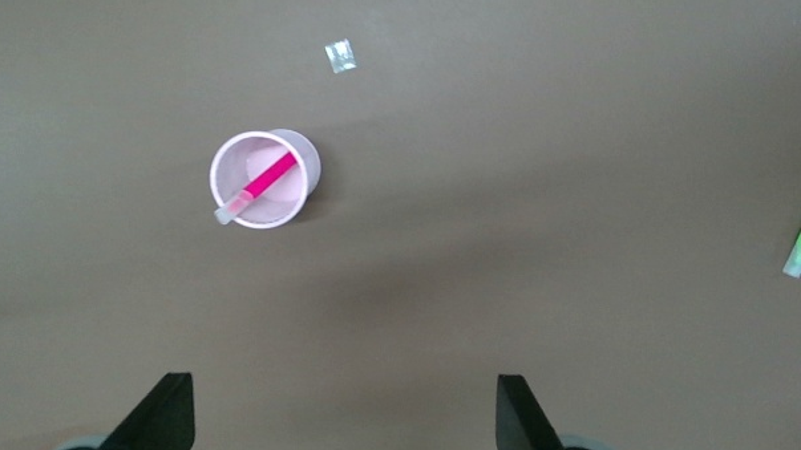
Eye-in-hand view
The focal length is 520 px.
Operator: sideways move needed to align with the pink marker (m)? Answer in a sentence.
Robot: The sideways correction needed to align the end effector with the pink marker is 0.127 metres left.
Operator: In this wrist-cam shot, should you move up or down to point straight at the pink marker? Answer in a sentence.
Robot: To face the pink marker head-on, the arm should shift in its camera frame up.
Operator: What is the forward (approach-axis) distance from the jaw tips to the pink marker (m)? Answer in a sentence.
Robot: Depth-wise, along the approach, the pink marker lies in front of the fingers by 0.307 metres.
